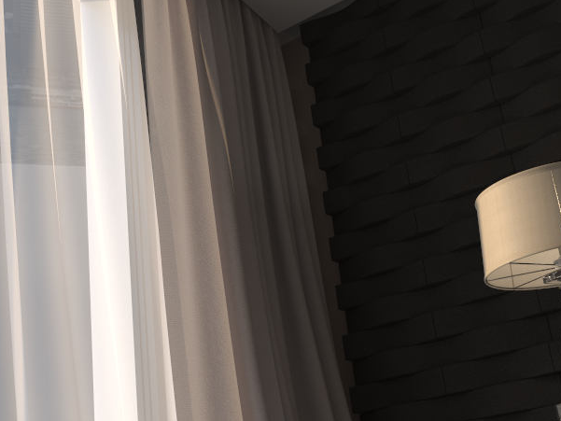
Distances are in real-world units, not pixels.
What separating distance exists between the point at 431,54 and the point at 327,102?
502mm

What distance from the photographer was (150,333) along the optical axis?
7.71ft

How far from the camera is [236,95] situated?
3142mm

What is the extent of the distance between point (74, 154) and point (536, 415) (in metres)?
1.66

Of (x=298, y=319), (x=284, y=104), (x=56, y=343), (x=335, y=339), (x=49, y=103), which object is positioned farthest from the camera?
(x=284, y=104)

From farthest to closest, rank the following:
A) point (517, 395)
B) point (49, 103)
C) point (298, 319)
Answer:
1. point (298, 319)
2. point (517, 395)
3. point (49, 103)

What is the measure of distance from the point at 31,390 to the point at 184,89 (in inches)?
48.2

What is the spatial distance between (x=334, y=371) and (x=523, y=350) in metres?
0.71

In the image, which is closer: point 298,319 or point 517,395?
point 517,395

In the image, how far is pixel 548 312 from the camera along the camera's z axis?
2695 mm

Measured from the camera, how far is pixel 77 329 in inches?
83.8

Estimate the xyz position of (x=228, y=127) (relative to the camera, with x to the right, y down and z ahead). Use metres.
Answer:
(-0.19, -0.30, 3.00)

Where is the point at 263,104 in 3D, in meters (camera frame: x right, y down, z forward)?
(-0.06, -0.42, 3.29)

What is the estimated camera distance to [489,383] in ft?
9.13

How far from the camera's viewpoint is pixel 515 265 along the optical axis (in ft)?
7.89

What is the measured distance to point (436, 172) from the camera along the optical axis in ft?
10.1

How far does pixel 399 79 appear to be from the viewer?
10.6ft

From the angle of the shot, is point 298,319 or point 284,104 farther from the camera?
point 284,104

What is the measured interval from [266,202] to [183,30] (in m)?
0.72

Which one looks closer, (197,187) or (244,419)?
(244,419)

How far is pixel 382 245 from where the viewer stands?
3131mm

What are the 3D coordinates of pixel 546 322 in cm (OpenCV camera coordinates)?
(90, 38, 271)

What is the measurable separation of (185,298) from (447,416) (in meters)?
1.05
